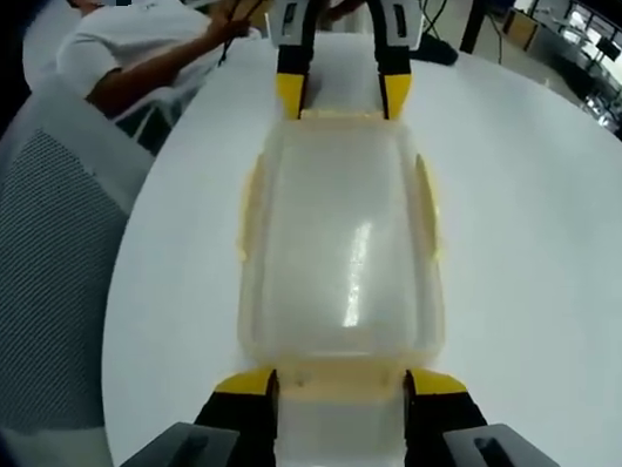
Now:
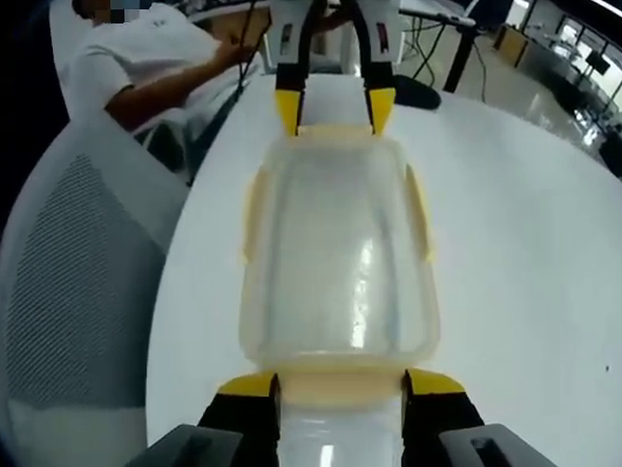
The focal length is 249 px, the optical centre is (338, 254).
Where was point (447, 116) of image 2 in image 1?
[465, 76]
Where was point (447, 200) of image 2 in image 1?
[477, 162]
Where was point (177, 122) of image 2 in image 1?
[166, 101]
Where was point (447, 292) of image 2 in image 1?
[485, 285]
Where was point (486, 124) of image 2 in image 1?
[509, 88]
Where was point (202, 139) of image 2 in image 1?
hidden
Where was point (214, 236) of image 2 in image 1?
[171, 212]
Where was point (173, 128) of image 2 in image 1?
[162, 108]
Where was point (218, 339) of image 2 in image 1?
[170, 348]
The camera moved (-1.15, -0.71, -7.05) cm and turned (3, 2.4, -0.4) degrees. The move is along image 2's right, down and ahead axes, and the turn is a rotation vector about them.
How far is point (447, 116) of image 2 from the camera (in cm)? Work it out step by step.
Match in image 1: (465, 76)
Lens distortion: too large to triangulate
Depth by eye ≈ 32.9 cm
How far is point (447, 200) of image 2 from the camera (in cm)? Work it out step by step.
Match in image 1: (477, 162)
Lens distortion: too large to triangulate
Depth by eye ≈ 25.8 cm
